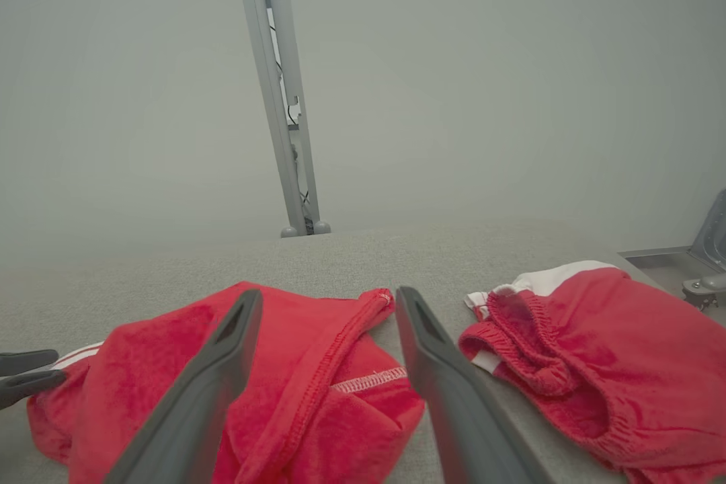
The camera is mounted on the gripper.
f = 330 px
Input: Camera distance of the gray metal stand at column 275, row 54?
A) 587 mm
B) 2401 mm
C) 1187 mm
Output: A)
